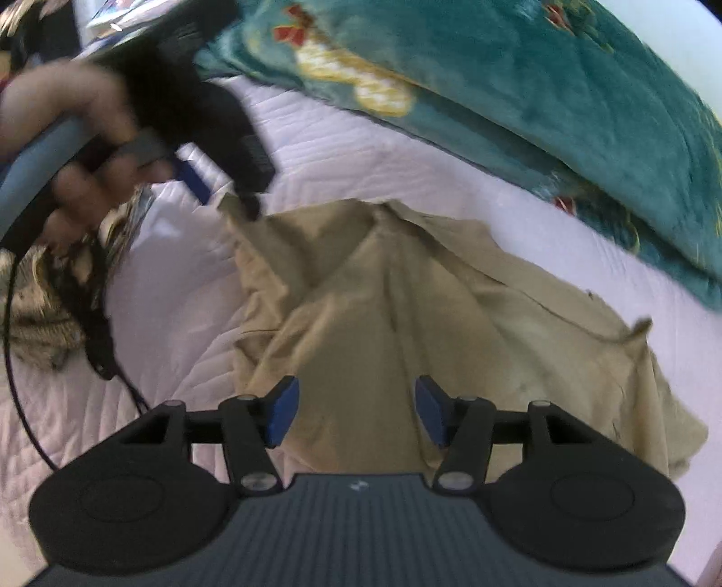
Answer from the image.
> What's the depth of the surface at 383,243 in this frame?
I'd estimate 32.0 centimetres.
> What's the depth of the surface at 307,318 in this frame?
I'd estimate 27.3 centimetres.
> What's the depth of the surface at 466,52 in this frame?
I'd estimate 30.4 centimetres.
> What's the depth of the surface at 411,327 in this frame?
I'd estimate 28.9 centimetres.
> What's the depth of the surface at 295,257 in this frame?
I'd estimate 30.2 centimetres.
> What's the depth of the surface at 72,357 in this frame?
I'd estimate 23.5 centimetres.
